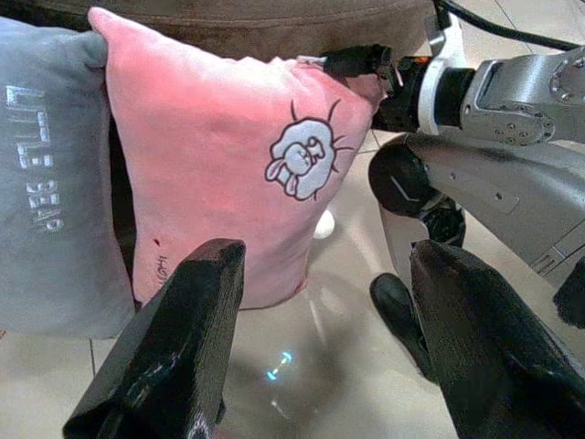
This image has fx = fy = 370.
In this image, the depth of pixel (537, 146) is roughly 29.8 cm.
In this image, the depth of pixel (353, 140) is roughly 35.8 cm.
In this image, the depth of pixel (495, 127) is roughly 27.3 cm.
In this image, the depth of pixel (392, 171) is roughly 41.3 cm.
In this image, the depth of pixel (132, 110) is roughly 31.4 cm.
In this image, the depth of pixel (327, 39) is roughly 38.8 cm.
